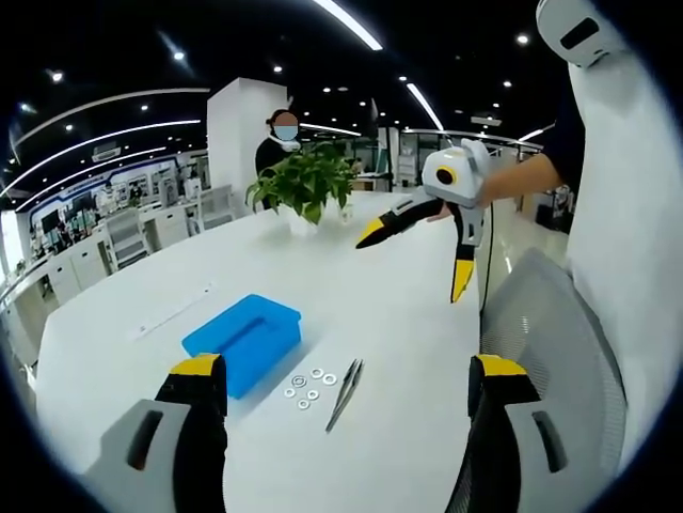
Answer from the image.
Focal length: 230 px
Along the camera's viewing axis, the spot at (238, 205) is 2.958 m out.
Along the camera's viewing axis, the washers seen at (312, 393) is 0.251 m out.
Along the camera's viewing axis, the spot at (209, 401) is 0.060 m out.
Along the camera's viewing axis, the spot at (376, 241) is 0.304 m out.
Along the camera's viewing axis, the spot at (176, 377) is 0.064 m out.
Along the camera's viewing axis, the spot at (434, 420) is 0.200 m out.
